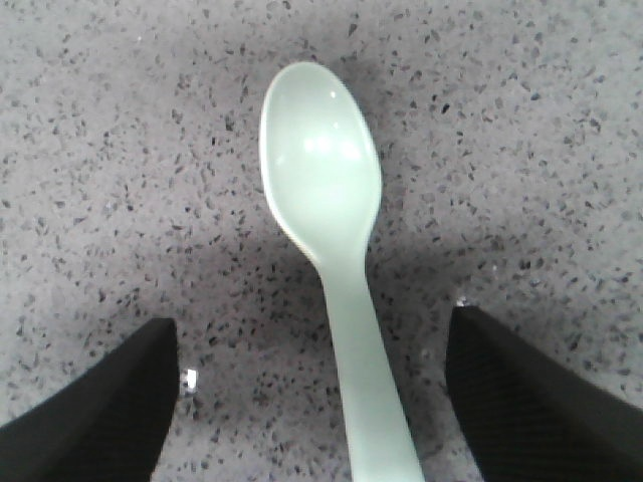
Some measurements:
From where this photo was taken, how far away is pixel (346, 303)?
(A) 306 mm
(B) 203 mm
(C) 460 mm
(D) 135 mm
D
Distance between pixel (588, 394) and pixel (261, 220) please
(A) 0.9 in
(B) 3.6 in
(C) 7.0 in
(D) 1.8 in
B
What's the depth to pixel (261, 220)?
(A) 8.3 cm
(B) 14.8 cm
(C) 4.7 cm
B
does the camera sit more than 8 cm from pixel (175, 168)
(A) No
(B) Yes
B
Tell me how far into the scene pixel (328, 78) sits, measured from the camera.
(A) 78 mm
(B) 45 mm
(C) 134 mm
C
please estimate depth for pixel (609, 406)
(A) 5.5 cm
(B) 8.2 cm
B
